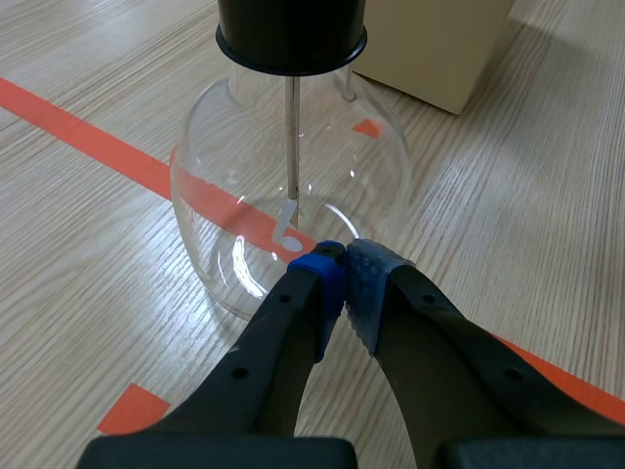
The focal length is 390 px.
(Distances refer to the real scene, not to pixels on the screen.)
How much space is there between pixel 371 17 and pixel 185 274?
0.663 ft

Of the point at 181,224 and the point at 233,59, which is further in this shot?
the point at 181,224

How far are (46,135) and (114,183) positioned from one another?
6.4 cm

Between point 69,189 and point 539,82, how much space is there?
34.2 centimetres

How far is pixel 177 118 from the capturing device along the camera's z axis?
25.0 cm

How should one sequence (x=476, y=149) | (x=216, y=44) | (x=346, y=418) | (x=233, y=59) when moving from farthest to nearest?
(x=216, y=44)
(x=476, y=149)
(x=346, y=418)
(x=233, y=59)

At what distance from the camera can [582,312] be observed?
19.0cm

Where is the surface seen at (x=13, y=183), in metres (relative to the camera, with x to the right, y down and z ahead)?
(-0.169, -0.033, 0.211)

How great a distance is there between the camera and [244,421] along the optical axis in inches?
2.29

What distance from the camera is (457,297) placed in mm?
191

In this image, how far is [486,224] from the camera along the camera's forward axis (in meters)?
0.218

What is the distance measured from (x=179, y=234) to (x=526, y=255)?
0.187m

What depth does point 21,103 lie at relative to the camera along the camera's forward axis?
24.7 centimetres

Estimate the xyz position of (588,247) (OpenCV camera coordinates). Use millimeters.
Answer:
(153, 3, 213)

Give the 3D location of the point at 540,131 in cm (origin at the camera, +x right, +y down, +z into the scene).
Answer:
(15.9, -7.8, 26.8)

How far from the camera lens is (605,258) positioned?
0.688ft

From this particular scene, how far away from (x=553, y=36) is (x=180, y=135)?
1.116ft

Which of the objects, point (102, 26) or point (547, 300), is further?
point (102, 26)

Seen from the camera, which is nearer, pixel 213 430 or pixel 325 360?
pixel 213 430

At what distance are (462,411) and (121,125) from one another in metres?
0.252

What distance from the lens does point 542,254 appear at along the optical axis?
20.8 cm

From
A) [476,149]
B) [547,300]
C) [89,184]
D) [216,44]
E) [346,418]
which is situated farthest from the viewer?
[216,44]

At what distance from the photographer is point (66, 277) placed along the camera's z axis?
0.598 feet
